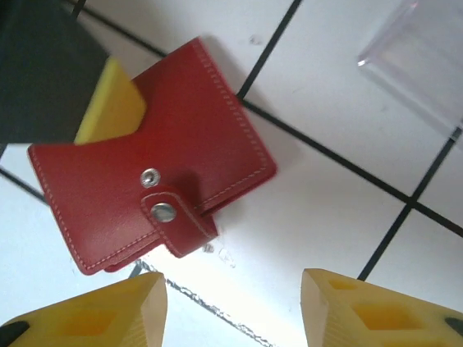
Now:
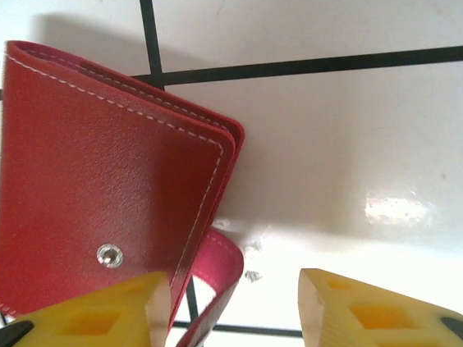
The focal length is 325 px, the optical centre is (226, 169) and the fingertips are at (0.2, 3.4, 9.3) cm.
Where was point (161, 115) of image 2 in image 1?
[243, 119]
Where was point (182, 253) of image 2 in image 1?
[194, 209]
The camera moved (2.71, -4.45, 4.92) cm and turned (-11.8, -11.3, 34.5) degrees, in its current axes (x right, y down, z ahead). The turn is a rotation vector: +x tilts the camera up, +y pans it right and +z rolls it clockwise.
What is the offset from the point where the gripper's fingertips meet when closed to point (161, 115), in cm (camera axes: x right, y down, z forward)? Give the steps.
Match in image 1: (243, 119)
Lens distortion: small
With the camera's turn undone = (243, 119) rotated by (11.8, 11.3, -34.5) degrees = (253, 29)
Disparity in x = 253 - 161 = 92 px
Pixels from centre = 253 - 226 = 27 px
Depth = (focal length × move right - pixels from centre × move ahead) / disparity = (325 × 2.71 - 27 × 4.92) / 92 = (880.75 - 132.84) / 92 = 747.91 / 92 = 8.1 cm
Right of the camera = (x - centre x) × depth / focal length = (161 - 226) × 8.1 / 325 = -1.6 cm
Down from the camera = (y - centre y) × depth / focal length = (115 - 169) × 8.1 / 325 = -1.3 cm
Offset = (right, down, depth) - fingertips = (-1.6, -1.3, 8.1) - (0.2, 3.4, 9.3) = (-1.8, -4.7, -1.2) cm
Between the fingers? no
